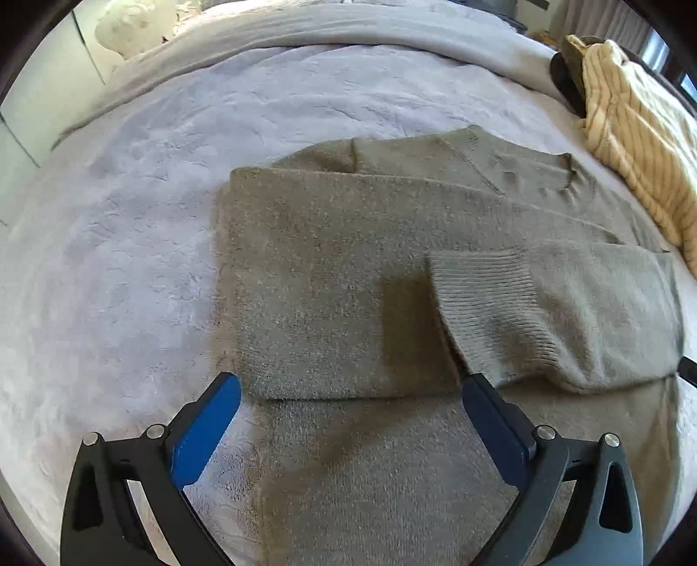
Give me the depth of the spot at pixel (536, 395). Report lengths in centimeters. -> 12.8 cm
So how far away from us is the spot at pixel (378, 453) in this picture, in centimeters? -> 11.8 cm
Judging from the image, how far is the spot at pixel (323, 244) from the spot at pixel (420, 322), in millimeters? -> 71 mm
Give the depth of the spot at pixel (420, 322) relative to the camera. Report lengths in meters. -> 0.143 m
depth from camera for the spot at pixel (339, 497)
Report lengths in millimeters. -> 107 mm
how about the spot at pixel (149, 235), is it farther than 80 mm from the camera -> yes
